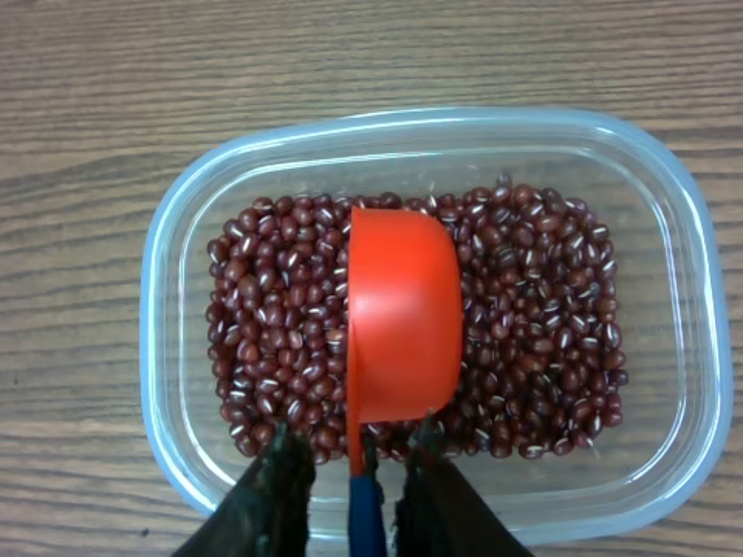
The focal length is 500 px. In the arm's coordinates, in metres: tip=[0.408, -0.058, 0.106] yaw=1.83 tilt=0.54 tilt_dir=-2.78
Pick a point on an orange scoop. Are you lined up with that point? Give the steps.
Orange scoop: pixel (404, 291)
Spot straight below the gripper: (374, 422)
Gap right in the image ≈ 0.008 m
Gap up in the image ≈ 0.034 m
Image right, in the arm's axes = (cos(yaw), sin(yaw)) = (cos(1.83), sin(1.83)) = (-0.256, 0.967)
Image up, in the arm's axes = (-sin(yaw), cos(yaw)) = (-0.967, -0.256)
Move = gap right · image right + gap up · image up = 0.008 · (-0.256, 0.967) + 0.034 · (-0.967, -0.256) = (-0.035, -0.001) m
Target = tip + move = (0.408, -0.058) + (-0.035, -0.001) = (0.373, -0.059) m
Distance to move = √((-0.035)² + (-0.001)²) = 0.035 m
Lined up (within 0.02 m)? 0.035 ≥ 0.02, so no
